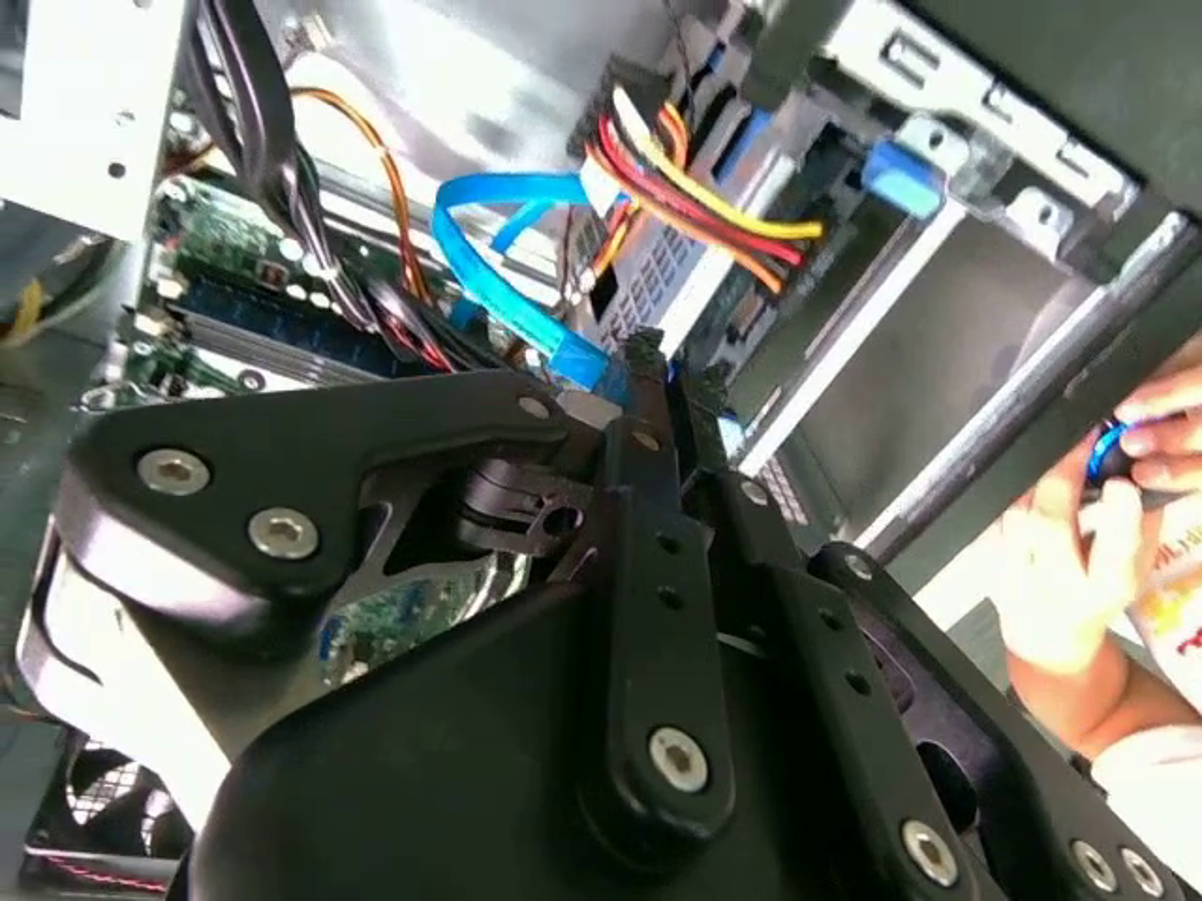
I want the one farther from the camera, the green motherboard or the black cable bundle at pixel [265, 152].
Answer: green motherboard
